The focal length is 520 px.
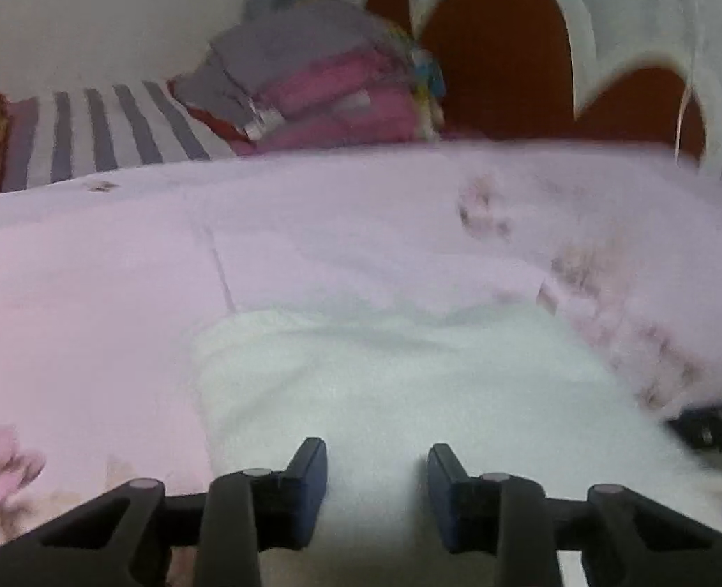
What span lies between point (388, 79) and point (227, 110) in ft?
1.372

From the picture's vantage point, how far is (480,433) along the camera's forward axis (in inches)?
7.24

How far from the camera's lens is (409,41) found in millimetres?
1339

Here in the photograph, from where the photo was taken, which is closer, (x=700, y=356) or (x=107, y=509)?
(x=107, y=509)

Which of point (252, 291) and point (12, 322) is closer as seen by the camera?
point (12, 322)

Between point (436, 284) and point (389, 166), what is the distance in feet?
0.560

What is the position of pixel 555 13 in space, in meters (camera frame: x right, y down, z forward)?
(0.463, -0.693, 1.067)

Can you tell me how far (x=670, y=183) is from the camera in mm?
638

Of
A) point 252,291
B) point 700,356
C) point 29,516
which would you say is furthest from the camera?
point 700,356

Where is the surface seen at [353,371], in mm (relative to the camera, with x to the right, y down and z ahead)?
(-3, 31, 203)

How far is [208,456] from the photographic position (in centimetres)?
18.2

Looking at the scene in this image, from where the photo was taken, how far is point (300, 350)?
0.212 m

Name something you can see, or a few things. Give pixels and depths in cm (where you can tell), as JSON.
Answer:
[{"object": "striped pillow", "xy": [113, 135], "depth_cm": 110.5}, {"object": "small white garment", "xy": [393, 373]}, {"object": "pink flowered bedsheet", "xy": [43, 290], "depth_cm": 23.9}]

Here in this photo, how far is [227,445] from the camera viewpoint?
175 mm

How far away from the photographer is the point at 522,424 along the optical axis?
19.0 centimetres

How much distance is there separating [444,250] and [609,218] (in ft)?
0.756

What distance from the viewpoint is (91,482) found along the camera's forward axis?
0.533 feet

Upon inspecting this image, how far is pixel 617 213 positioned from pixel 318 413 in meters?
0.435
